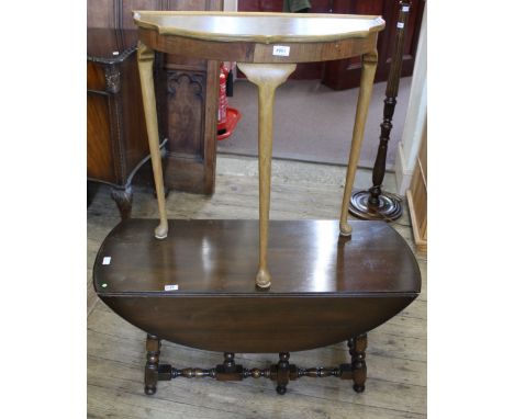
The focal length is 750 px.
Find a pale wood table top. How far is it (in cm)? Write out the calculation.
Pixel: (259, 26)
Edges: (136, 22), (382, 26)
Span in pixels = √((382 - 136)² + (26 - 22)²) = 246 px
True span ≈ 77.1 cm
Distance = focal length · true span / span in pixels = 750 · 77.1 / 246 = 235.1 cm
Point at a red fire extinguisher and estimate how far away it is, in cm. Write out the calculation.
Pixel: (223, 108)
Edges: (223, 63), (227, 137)
Span in pixels = √((227 - 223)² + (137 - 63)²) = 74 px
True span ≈ 43.6 cm
Distance = focal length · true span / span in pixels = 750 · 43.6 / 74 = 441.9 cm
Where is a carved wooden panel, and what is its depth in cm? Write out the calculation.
Pixel: (186, 111)
Edges: (183, 71), (186, 153)
Span in pixels = √((186 - 183)² + (153 - 71)²) = 82 px
True span ≈ 39.0 cm
Distance = focal length · true span / span in pixels = 750 · 39.0 / 82 = 356.7 cm
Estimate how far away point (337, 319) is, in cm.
250.4
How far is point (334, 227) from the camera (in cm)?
277.3
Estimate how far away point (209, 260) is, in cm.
259.2
